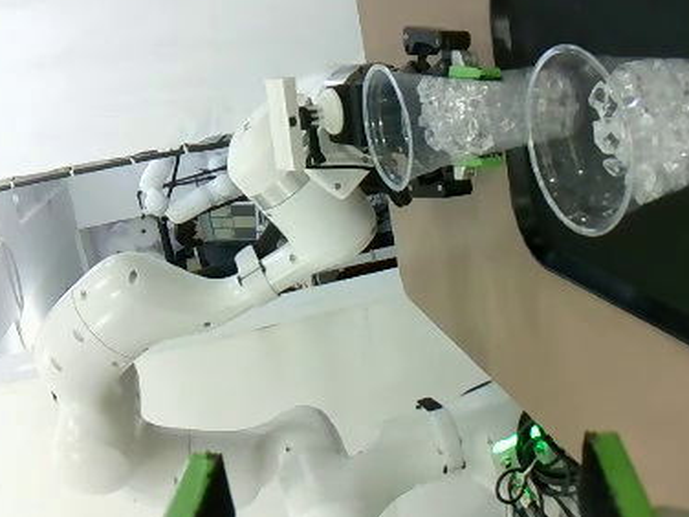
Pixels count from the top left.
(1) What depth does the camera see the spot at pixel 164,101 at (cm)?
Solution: The spot at pixel 164,101 sits about 218 cm away.
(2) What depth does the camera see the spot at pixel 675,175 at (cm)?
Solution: The spot at pixel 675,175 sits about 29 cm away.
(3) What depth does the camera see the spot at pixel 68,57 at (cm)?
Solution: The spot at pixel 68,57 sits about 205 cm away.
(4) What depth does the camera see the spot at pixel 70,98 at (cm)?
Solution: The spot at pixel 70,98 sits about 210 cm away.
